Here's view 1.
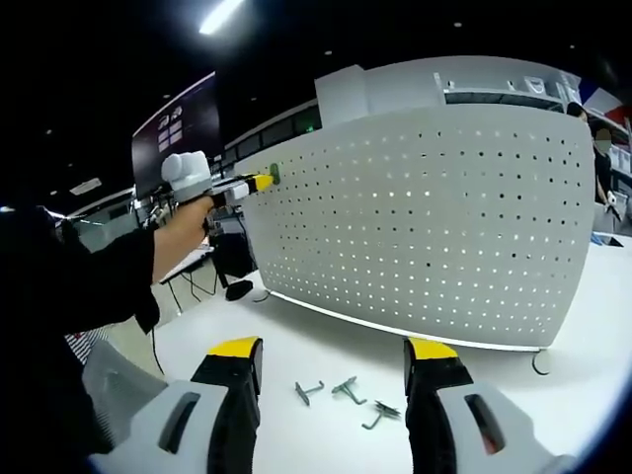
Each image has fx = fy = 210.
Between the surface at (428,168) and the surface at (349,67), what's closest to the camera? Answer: The surface at (428,168) sits closer.
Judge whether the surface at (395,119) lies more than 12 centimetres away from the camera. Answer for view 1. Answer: Yes
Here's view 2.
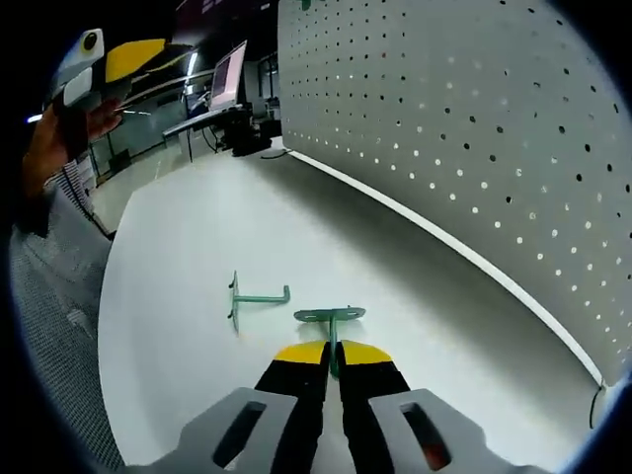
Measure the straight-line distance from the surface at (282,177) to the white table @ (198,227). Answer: ~15.2 centimetres
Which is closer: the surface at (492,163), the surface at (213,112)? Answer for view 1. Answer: I'd say the surface at (492,163).
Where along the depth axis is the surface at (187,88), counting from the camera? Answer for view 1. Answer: Roughly 48.7 centimetres.
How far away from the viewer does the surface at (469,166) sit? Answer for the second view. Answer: Around 14.2 centimetres.
